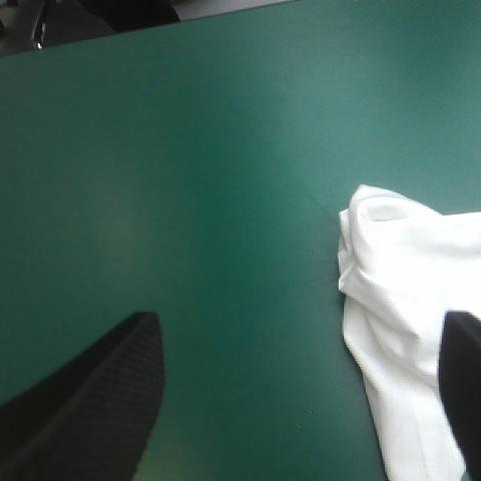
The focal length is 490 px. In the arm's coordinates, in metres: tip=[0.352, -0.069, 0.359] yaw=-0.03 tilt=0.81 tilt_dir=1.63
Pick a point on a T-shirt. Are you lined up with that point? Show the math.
T-shirt: pixel (454, 272)
Spot straight below the gripper: (341, 416)
Gap right in the image ≈ 0.101 m
Gap up in the image ≈ 0.108 m
Image right, in the arm's axes = (cos(yaw), sin(yaw)) = (cos(-0.03), sin(-0.03)) = (1.000, -0.030)
Image up, in the arm's axes = (-sin(yaw), cos(yaw)) = (0.030, 1.000)
Move = gap right * image right + gap up * image up = 0.101 * (1.000, -0.030) + 0.108 * (0.030, 1.000) = (0.104, 0.105) m
New position = tip + move = (0.352, -0.069) + (0.104, 0.105) = (0.456, 0.036) m
Distance to move = sqrt(0.104^2 + 0.105^2) = 0.148 m
Lined up (within 0.02 m)? 0.148 >= 0.02, so no
